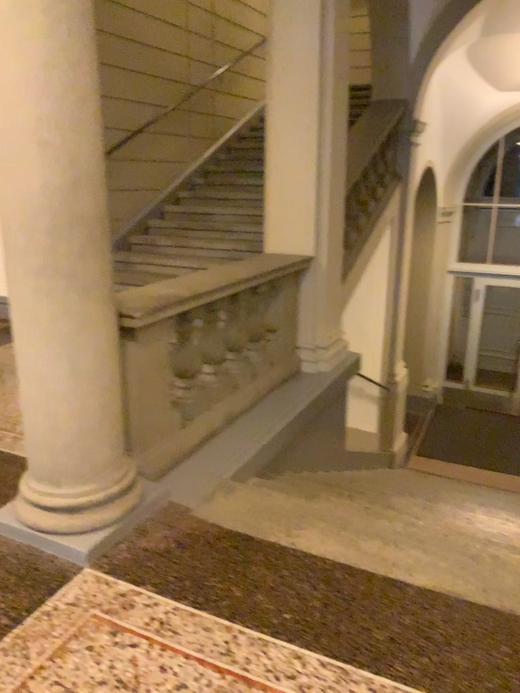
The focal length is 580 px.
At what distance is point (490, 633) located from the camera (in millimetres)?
1895

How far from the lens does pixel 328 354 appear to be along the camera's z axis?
451 centimetres

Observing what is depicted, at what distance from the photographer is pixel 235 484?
2832mm

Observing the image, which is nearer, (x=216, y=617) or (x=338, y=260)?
(x=216, y=617)

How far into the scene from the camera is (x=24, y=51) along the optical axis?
190cm

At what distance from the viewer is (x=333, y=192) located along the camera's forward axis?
4.20m

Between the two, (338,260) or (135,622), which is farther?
(338,260)

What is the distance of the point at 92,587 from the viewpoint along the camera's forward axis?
6.86 feet

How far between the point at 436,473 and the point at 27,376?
141 inches

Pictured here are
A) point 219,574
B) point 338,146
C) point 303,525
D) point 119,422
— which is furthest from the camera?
point 338,146

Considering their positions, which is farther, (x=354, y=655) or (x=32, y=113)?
(x=32, y=113)

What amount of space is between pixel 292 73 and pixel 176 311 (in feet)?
6.86

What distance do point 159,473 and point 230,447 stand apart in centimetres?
48

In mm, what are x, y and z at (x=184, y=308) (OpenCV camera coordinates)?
(-384, -156, 2984)

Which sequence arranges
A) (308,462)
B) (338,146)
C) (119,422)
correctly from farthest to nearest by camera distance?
(308,462) > (338,146) > (119,422)

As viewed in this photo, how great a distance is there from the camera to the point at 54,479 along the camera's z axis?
232cm

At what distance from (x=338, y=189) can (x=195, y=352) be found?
1.79m

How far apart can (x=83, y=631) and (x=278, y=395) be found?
2269 millimetres

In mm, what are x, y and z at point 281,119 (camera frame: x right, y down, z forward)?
(159, -1538, 4066)

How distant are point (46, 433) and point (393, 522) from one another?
5.16 ft

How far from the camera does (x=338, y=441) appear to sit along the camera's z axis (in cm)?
474

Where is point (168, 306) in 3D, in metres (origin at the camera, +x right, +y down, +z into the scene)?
(-0.45, -0.16, 2.85)

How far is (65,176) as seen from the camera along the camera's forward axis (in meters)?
2.02
